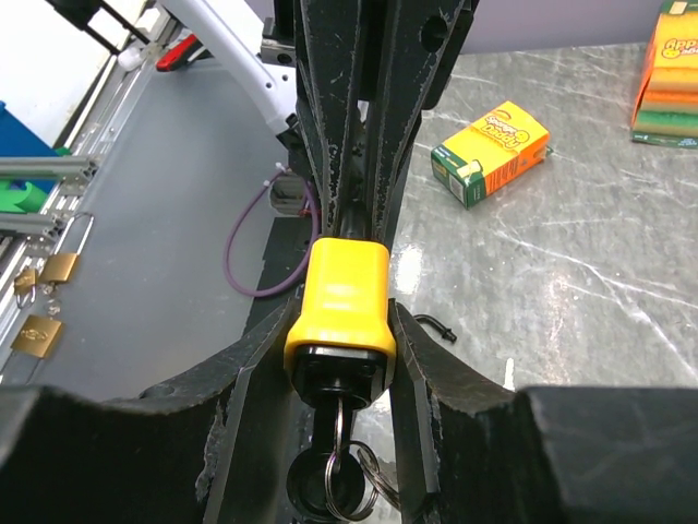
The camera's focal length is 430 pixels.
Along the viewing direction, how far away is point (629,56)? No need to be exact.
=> Measured from the camera, point (629,56) is 0.57 metres away.
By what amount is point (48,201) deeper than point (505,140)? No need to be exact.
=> The camera's distance to point (48,201) is greater than its distance to point (505,140) by 0.24 metres.
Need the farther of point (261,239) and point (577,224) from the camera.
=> Between point (261,239) and point (577,224), the one lying at greater depth is point (261,239).
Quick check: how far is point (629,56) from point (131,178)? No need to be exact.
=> Point (629,56) and point (131,178) sit about 0.76 metres from each other.
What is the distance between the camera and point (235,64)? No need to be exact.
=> In camera coordinates, point (235,64) has a depth of 0.42 metres.
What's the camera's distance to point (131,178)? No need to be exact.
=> From where the picture was taken, point (131,178) is about 0.70 metres away.
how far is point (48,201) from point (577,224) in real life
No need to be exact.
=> The Euclidean distance from point (577,224) to point (48,201) measures 0.82 metres.
